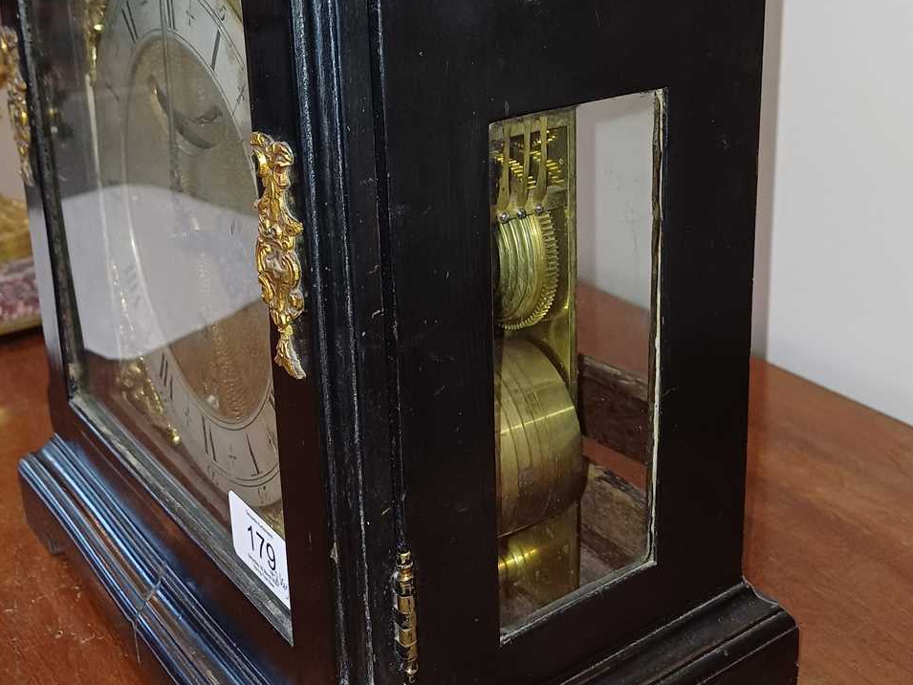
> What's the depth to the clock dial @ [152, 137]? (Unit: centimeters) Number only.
62.8
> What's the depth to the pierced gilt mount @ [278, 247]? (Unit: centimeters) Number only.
51.0
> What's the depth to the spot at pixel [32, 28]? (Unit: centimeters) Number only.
68.9
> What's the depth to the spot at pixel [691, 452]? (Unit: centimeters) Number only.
60.0
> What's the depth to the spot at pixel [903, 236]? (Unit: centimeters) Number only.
82.0
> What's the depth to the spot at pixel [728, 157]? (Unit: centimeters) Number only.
58.3
